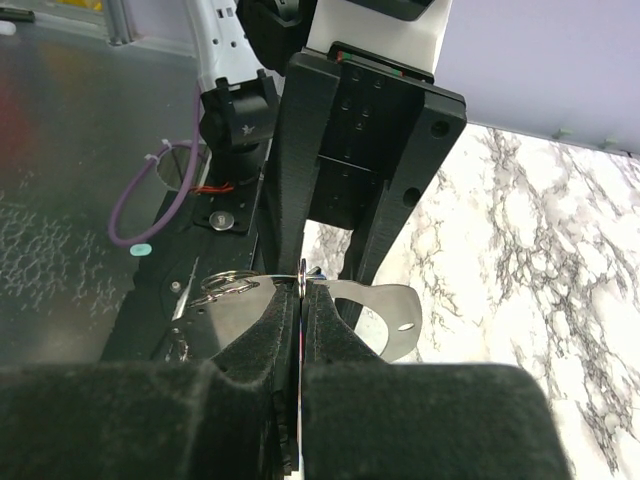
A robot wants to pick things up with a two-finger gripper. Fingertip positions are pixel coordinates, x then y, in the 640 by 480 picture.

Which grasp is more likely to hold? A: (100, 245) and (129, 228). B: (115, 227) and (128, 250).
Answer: A

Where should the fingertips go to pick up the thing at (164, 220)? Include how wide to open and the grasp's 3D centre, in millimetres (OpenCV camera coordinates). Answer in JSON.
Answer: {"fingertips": [[102, 246], [129, 233]], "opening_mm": 31, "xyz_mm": [-238, -3, 449]}

